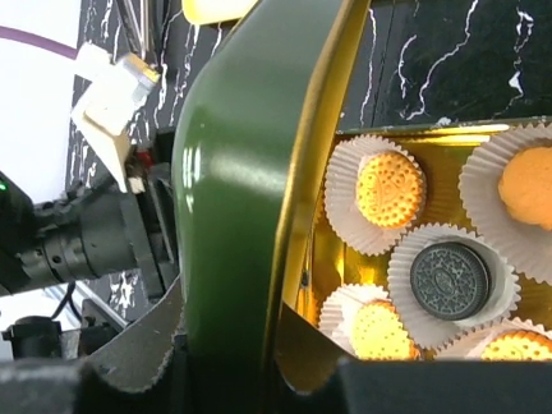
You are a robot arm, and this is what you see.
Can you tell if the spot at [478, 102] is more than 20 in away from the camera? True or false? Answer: false
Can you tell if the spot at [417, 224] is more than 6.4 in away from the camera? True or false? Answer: true
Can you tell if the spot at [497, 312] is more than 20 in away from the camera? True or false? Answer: false
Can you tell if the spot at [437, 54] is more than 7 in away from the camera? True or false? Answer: true
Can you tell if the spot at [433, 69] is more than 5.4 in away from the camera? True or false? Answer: true
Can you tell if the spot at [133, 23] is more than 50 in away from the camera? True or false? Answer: false
